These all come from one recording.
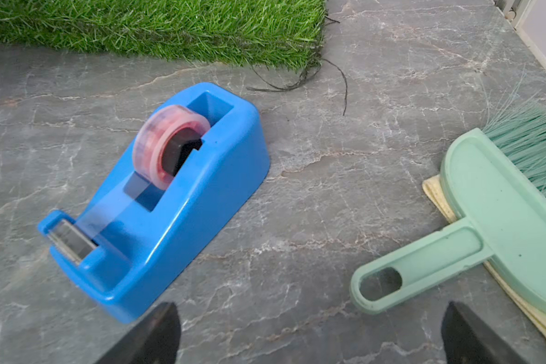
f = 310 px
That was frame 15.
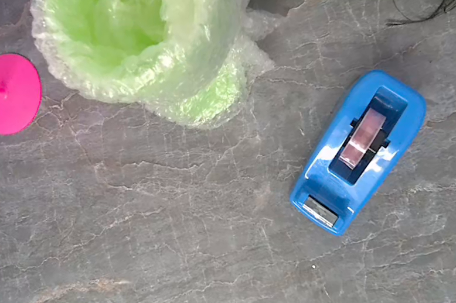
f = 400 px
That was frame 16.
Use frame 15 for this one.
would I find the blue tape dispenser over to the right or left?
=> left
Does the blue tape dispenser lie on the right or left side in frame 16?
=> right
